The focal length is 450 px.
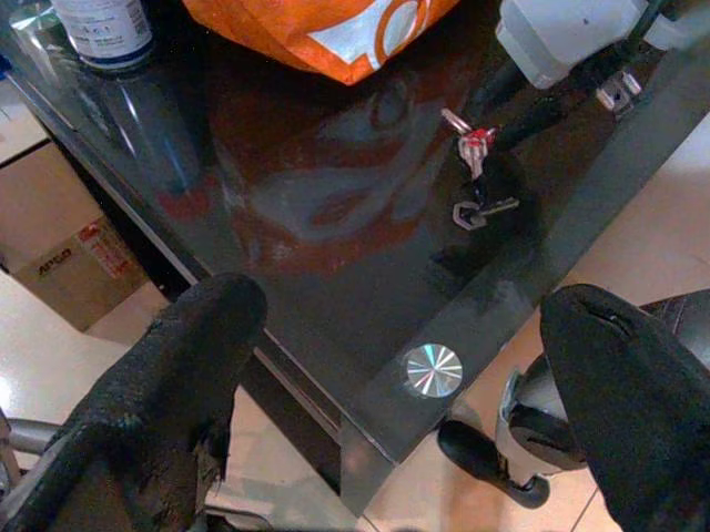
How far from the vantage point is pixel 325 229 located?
0.30m

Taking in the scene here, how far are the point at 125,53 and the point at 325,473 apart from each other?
2.233ft

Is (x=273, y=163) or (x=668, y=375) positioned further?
(x=273, y=163)

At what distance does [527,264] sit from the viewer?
11.39 inches

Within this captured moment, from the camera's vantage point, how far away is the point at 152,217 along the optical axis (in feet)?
1.09

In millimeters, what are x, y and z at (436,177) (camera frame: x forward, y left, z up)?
(324, -58, 67)

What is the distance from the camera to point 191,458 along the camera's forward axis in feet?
0.23

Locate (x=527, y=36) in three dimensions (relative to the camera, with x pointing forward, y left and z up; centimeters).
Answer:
(19.0, -7.3, 10.1)

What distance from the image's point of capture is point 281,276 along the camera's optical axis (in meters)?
0.29

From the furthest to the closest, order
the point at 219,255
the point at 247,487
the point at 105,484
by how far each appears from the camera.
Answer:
the point at 247,487 → the point at 219,255 → the point at 105,484

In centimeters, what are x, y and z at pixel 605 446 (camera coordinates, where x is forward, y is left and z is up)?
(7.6, -4.2, -3.0)

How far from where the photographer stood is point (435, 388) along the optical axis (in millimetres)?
250

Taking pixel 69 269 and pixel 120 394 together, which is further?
pixel 69 269

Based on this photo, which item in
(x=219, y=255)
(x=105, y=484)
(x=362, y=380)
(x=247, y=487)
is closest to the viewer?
(x=105, y=484)

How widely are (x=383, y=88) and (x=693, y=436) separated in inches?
14.02

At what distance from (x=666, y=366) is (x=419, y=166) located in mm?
276

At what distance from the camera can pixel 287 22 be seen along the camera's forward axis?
304mm

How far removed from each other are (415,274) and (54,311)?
3.204ft

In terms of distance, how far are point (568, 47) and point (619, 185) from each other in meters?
0.17

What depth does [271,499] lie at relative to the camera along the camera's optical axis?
0.76 metres

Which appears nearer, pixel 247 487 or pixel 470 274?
pixel 470 274

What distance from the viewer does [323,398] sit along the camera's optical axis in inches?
10.28
